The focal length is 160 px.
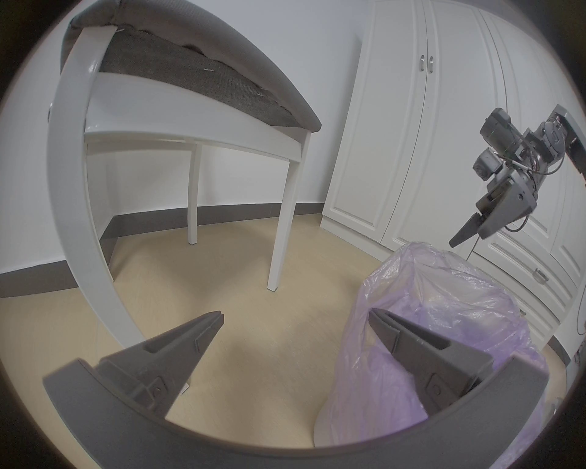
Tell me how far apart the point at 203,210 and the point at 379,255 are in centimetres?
89.9

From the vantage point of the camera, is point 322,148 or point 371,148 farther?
point 322,148

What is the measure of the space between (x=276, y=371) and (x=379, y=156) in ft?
2.922

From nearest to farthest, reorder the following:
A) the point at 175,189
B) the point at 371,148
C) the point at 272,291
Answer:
the point at 272,291, the point at 175,189, the point at 371,148

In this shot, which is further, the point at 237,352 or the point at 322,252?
the point at 322,252

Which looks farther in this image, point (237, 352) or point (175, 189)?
point (175, 189)

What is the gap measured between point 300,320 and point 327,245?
1.596ft

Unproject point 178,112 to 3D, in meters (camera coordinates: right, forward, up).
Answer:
(-0.080, 0.078, 0.086)

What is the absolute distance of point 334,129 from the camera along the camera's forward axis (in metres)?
1.015

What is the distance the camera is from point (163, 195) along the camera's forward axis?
52.2 centimetres

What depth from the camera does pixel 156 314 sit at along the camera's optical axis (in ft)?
0.890

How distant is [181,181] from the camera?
1.821 feet

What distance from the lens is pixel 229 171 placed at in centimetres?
69.3

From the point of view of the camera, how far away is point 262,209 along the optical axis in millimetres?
922

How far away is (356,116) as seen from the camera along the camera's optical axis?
0.690m

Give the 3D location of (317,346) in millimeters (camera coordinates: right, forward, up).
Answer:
(58, 314, -256)

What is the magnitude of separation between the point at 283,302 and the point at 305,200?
86.5 centimetres

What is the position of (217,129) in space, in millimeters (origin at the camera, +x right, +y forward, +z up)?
(-66, 115, 93)

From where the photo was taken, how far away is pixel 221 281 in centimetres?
43.1

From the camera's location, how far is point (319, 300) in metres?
0.449

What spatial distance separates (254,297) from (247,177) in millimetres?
600

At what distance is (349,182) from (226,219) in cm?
68.2

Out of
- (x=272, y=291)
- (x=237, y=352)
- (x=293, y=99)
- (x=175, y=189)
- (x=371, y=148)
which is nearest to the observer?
(x=293, y=99)
